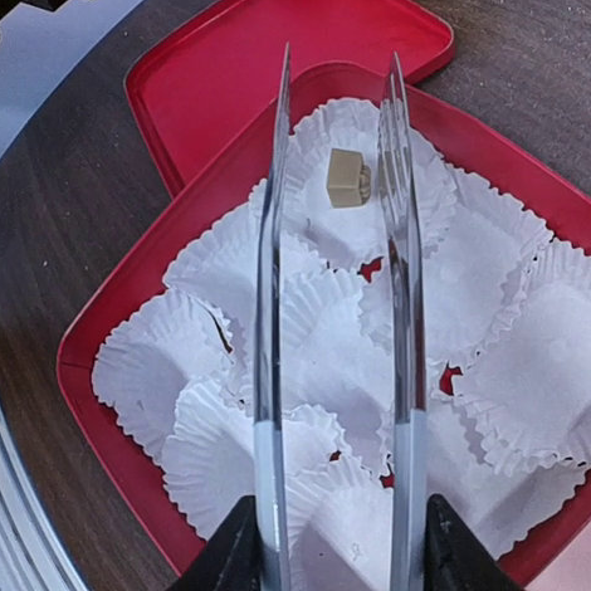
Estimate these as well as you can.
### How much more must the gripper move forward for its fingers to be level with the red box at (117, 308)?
91 millimetres.

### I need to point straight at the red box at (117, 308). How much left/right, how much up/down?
Left by 99 millimetres; up by 8 millimetres.

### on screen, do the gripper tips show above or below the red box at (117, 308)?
Below.

